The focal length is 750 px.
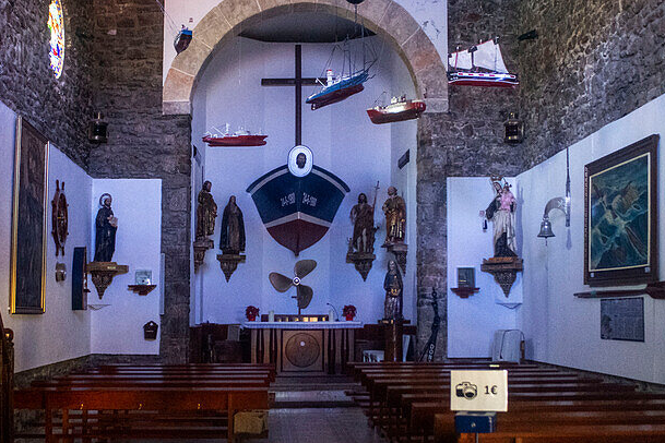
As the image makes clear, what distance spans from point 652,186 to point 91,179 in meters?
8.38

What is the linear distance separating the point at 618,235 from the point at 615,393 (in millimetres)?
2901

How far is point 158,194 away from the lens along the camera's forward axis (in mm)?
12254

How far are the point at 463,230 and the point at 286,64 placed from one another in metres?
6.68

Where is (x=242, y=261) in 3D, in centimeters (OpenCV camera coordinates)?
(-190, 85, 1567)

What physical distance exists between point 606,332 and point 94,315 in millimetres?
7682

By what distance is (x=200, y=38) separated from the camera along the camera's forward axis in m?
12.6

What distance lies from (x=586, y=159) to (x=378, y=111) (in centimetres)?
323

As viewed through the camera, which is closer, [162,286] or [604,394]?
[604,394]

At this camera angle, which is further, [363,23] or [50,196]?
[363,23]

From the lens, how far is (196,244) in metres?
13.7

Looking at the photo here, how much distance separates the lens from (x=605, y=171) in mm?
9096

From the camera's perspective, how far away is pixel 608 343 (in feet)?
28.9

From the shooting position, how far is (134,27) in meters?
12.5

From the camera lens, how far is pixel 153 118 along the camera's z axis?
489 inches

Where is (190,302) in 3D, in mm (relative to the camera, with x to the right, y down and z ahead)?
(-2483, 1425, 12851)

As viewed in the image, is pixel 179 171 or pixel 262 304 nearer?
pixel 179 171

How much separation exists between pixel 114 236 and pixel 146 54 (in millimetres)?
3133

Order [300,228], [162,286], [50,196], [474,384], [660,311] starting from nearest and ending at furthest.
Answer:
[474,384], [660,311], [50,196], [162,286], [300,228]

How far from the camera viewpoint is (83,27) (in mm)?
11834

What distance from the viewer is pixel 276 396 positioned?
35.1 ft

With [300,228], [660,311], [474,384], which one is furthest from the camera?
[300,228]

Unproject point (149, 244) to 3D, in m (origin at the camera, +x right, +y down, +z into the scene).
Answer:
(-3.03, 0.39, 12.18)
